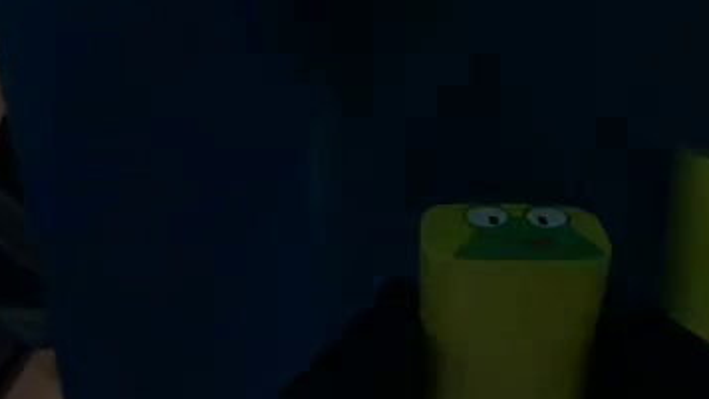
Work out which of the surface at (346,213) and the surface at (676,114) is closer to the camera. -> Of the surface at (346,213) and the surface at (676,114), the camera is closer to the surface at (676,114).
depth from camera for the surface at (696,251)
Use centimetres. -> The scene depth at the surface at (696,251) is 9.5 cm.
Quick one: depth of the surface at (650,233) (centimetres)? -> The image puts the surface at (650,233) at a depth of 10.9 cm.
Is the distance from the camera to the surface at (618,60) greater than the distance to the surface at (46,153)? -> Yes
Report the depth value at the surface at (670,147). Use centimetres. -> Seen from the camera, the surface at (670,147) lies at a depth of 10.4 cm.
Between the surface at (346,213) and the surface at (618,60), what's the distance (centimetres)? -> The vector from the surface at (346,213) to the surface at (618,60) has a length of 5.6 cm.
